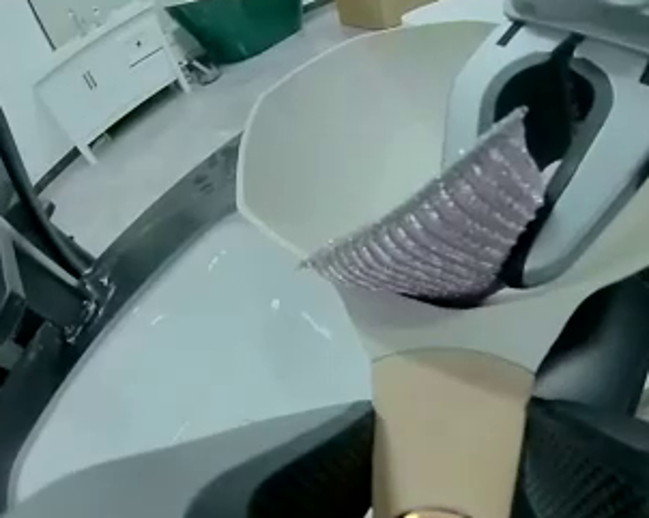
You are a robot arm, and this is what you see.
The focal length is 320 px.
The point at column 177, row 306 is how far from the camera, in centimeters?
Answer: Roughly 33.7cm from the viewpoint.
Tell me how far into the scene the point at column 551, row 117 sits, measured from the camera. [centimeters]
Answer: About 11.6cm.
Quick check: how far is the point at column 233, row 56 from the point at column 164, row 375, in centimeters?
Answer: Just about 314.7cm.
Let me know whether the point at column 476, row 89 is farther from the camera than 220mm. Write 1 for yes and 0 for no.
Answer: 0
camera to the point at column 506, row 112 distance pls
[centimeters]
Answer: 11.5cm.
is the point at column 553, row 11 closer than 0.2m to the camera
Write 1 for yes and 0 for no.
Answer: 1
